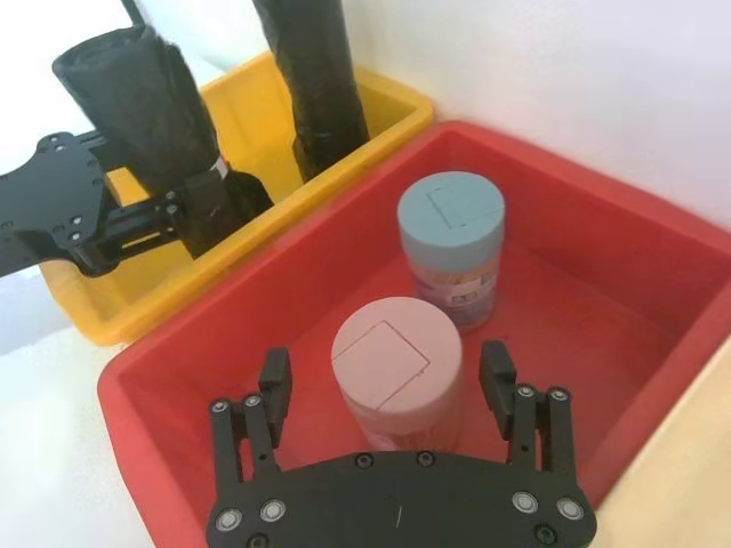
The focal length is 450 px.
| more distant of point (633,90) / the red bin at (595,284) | red bin at (595,284) |
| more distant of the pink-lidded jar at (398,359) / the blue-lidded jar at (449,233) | blue-lidded jar |
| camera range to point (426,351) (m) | 0.16 |
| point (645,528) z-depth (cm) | 19 |
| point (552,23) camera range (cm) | 20 |
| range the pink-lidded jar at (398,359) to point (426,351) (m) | 0.01 |
